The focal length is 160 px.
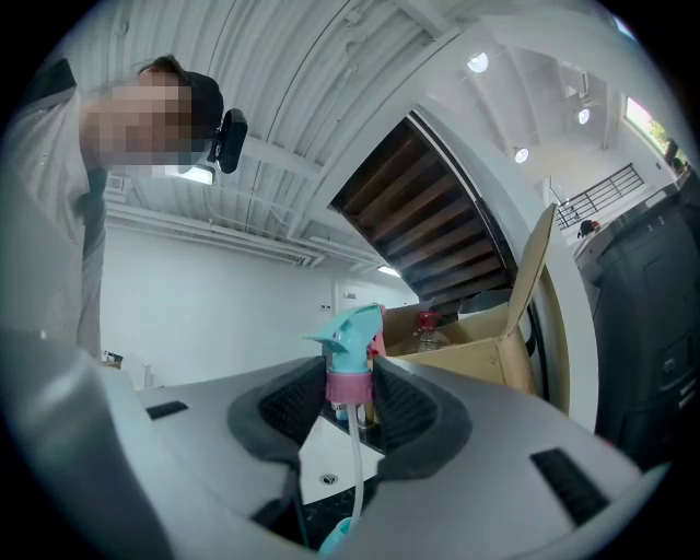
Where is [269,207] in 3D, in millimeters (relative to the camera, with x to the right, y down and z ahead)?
(-1089, -972, 2043)

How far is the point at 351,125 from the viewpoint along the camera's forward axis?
107.8 cm

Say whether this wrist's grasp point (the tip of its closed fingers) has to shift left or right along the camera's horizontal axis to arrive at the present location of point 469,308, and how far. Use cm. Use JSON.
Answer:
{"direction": "right", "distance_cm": 88.2}

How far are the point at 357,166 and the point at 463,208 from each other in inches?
43.46

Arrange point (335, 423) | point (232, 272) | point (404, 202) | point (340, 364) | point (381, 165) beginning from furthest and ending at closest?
point (232, 272), point (404, 202), point (381, 165), point (335, 423), point (340, 364)

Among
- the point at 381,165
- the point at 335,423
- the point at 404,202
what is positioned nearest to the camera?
the point at 335,423

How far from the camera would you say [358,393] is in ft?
0.309

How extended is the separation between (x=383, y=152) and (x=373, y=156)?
0.449 feet

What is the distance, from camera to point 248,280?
2.302 m

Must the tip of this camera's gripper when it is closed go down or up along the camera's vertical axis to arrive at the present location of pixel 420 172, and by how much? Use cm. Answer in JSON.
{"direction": "up", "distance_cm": 104.0}

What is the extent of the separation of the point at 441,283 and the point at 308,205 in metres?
2.001

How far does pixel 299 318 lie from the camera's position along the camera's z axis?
255.0 cm

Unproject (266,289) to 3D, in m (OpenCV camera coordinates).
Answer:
(-1.286, 0.178, 2.414)

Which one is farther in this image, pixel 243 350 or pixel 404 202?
pixel 243 350

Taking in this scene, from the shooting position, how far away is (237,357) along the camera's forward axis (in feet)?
6.121

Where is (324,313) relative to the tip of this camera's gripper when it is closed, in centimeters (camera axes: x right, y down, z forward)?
(-42.2, 56.7, 271.9)

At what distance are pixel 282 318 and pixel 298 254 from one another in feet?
3.399

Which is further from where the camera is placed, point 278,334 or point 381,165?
point 278,334

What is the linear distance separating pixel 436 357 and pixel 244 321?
246.9 cm

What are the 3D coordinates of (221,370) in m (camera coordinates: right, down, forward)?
(-1.675, 1.216, 1.686)

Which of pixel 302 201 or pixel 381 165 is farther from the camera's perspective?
pixel 302 201

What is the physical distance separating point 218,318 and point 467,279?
3351 mm

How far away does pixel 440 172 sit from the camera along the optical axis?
130.3 centimetres

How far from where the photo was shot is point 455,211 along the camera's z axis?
142.2 centimetres

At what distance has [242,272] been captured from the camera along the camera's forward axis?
2.281 m

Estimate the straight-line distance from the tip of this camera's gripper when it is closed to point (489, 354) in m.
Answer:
0.327

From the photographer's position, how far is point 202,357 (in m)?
1.611
